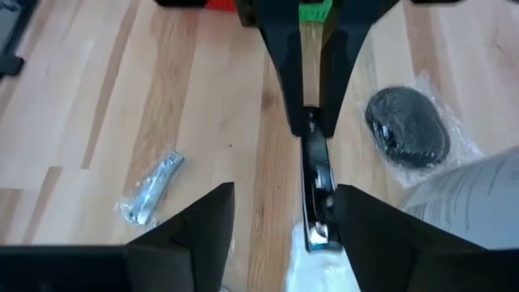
TCP correction for the green plastic basket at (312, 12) = right: 2.0 inches, up: 3.8 inches
the green plastic basket along-axis offset from fingertips = 10.1 inches
